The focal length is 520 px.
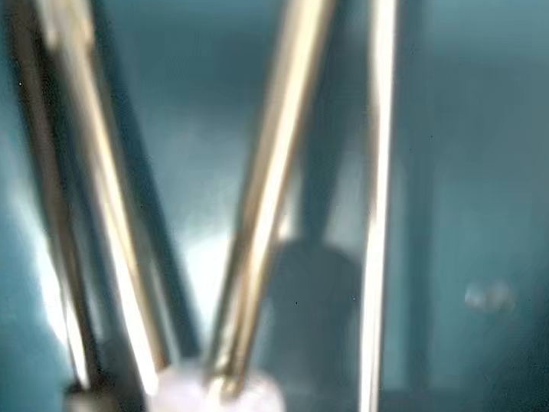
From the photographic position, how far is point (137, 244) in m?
0.079

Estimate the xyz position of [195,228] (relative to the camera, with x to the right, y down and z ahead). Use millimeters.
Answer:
(-11, 4, 81)

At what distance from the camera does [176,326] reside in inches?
3.37

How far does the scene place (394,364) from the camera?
8.1 centimetres

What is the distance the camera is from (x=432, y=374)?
8.1 cm

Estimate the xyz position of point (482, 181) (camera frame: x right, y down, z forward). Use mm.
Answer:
(28, -3, 67)

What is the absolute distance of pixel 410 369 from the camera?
3.19 inches

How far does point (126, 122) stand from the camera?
3.08 inches

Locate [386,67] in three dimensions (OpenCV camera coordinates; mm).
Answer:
(14, -15, 63)

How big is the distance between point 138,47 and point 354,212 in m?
0.034

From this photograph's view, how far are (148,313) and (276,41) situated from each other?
4.1 cm

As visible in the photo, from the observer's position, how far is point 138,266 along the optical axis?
7.9cm

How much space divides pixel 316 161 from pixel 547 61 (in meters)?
0.031

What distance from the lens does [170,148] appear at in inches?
3.08

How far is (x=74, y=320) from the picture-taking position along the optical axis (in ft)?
0.269

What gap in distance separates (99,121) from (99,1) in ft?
0.044
